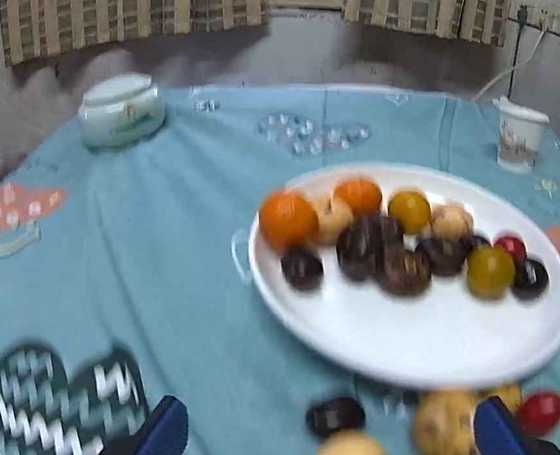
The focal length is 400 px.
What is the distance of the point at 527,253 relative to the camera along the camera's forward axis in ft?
0.987

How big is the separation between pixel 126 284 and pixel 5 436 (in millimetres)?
154

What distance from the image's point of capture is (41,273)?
31.7 centimetres

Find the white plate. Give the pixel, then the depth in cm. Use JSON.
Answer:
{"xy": [432, 343], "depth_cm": 24.5}

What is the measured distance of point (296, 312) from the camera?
259mm

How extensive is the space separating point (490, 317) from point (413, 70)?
3.452 feet

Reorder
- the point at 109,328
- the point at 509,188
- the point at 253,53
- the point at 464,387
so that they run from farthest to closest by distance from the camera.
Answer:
the point at 253,53, the point at 509,188, the point at 109,328, the point at 464,387

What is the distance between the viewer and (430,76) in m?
1.123

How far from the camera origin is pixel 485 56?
1055 millimetres

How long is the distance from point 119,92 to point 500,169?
0.532 meters

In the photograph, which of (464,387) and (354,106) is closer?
(464,387)

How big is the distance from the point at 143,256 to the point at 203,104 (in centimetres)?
38.2

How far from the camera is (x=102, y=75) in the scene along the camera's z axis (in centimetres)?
113.4

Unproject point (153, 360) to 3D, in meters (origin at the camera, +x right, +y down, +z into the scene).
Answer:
(-0.084, 0.084, 0.241)

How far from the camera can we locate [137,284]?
0.993ft

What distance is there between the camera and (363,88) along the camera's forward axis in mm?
708

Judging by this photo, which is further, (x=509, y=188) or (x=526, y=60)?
(x=526, y=60)

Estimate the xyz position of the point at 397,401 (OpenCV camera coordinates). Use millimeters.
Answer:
(70, 104, 216)
